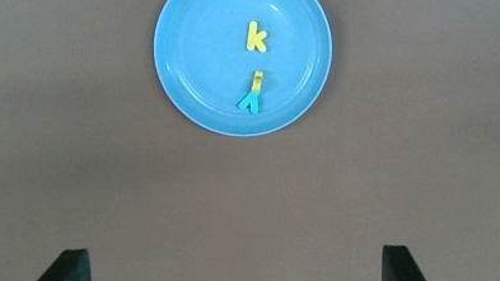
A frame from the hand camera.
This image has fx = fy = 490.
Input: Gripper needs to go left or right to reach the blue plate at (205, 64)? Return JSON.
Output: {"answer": "left"}
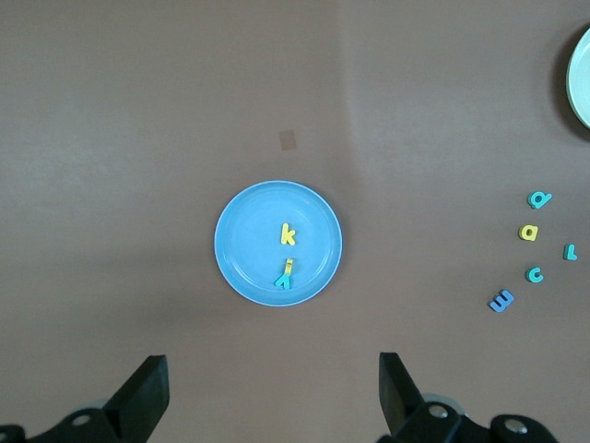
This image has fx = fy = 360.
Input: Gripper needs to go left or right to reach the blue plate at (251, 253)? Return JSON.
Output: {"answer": "left"}
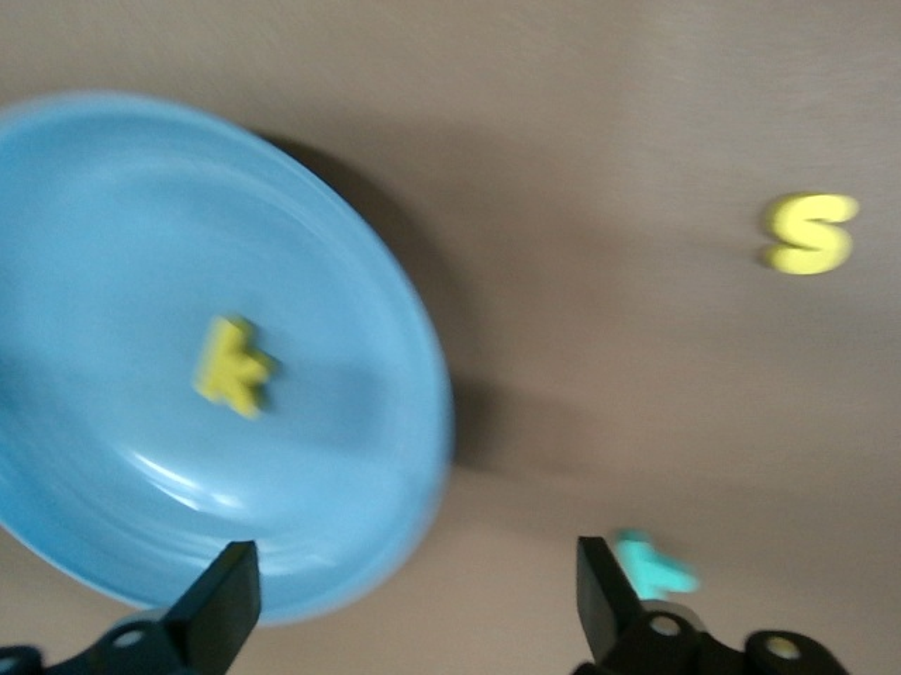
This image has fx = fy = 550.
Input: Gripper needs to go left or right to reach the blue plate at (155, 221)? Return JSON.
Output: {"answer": "left"}
